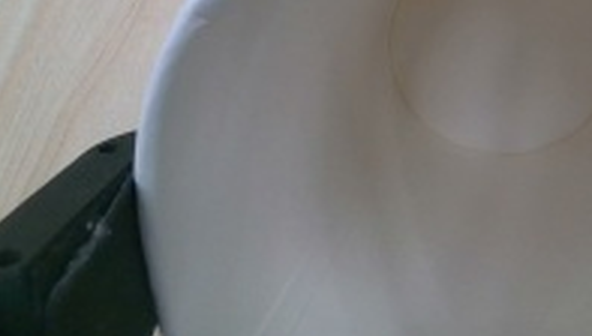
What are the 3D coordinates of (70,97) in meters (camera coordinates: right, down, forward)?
(-0.069, -0.022, 0.214)

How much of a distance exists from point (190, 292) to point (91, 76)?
0.471 ft

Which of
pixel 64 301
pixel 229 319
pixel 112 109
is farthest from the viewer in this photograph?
pixel 112 109

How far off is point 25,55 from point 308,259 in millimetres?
154

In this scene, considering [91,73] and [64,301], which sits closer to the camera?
[64,301]

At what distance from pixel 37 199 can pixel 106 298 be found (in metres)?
0.013

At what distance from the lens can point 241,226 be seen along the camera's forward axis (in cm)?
9.4

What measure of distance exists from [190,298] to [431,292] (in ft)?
0.127

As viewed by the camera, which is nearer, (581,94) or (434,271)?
(434,271)

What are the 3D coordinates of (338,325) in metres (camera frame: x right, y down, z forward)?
(0.007, 0.023, 0.098)

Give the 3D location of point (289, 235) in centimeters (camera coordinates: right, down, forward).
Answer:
(-0.1, 1.0, 10.0)

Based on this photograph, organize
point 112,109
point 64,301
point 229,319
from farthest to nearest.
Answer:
point 112,109 → point 229,319 → point 64,301

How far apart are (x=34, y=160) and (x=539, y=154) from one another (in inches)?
6.03

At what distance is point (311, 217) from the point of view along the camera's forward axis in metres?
0.103

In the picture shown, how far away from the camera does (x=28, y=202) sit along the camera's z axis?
7.6 centimetres

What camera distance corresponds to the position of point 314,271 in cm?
10.1

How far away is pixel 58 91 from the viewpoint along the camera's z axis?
0.215 metres

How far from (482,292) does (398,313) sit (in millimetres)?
14

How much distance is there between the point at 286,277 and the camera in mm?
98

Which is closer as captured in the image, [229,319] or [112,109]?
[229,319]

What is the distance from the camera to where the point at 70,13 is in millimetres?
217

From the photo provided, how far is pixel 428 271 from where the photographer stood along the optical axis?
0.352ft

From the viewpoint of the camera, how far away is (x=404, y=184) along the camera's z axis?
0.403 feet
